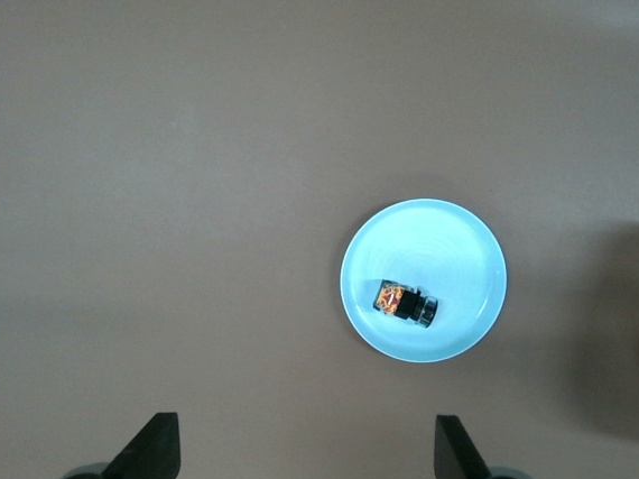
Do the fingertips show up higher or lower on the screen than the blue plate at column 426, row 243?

lower

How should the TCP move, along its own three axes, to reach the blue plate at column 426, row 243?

right 11.5 centimetres, up 6.7 centimetres and forward 34.0 centimetres

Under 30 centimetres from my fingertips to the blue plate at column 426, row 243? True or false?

false

